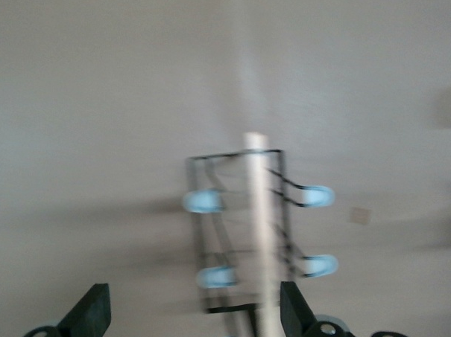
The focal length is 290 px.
The gripper's remaining advance to be level with the light blue cup at pixel column 205, row 201 is 253mm.
